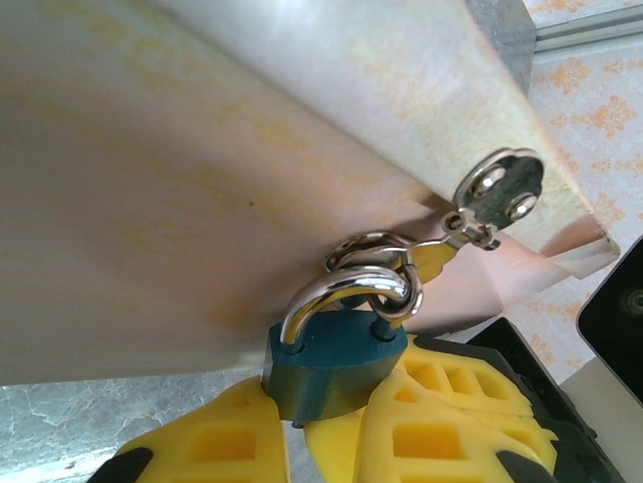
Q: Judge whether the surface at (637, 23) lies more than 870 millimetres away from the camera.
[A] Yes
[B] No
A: [B] No
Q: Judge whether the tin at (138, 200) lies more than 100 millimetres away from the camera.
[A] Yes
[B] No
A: [B] No
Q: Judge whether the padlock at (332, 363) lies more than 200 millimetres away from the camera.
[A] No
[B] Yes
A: [A] No
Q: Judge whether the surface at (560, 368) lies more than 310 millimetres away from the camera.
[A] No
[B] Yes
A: [B] Yes
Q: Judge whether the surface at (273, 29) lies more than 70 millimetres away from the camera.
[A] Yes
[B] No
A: [B] No
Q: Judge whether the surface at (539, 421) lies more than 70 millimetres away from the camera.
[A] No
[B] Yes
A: [B] Yes
